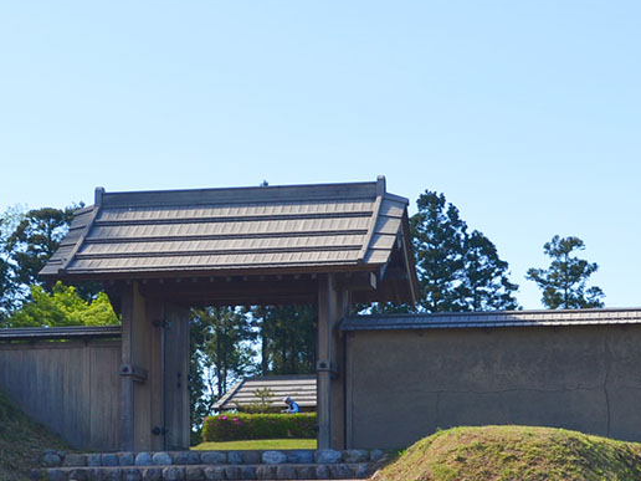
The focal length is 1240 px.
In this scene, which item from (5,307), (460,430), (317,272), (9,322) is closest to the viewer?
(460,430)

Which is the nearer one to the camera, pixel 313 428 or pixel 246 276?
pixel 246 276

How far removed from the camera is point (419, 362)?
2066 cm

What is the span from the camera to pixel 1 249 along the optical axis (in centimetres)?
5932

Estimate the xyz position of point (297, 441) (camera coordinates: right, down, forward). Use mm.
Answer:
(-556, 4875, 29797)

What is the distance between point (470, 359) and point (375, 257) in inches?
97.3

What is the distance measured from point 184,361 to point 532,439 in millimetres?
9052

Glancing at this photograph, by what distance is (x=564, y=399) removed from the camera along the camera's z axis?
2027cm

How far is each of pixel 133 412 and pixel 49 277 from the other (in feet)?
8.97

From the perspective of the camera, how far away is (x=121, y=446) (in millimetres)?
20336

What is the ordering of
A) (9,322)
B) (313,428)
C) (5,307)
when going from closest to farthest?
(313,428)
(9,322)
(5,307)

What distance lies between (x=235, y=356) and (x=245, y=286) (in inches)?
1457

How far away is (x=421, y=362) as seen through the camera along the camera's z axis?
20667 mm

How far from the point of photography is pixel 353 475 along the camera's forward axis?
17.6 meters

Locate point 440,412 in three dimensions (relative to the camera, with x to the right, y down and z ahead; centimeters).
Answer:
(198, 284, 2052)

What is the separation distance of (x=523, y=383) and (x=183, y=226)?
247 inches

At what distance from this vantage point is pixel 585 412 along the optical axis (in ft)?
66.2

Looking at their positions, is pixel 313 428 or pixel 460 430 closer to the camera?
pixel 460 430

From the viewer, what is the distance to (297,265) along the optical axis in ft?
65.0

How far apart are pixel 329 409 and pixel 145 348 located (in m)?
3.52

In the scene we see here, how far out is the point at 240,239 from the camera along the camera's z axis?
20.7m

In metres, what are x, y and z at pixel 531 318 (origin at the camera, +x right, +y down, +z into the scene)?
(3.43, 1.28, 20.38)
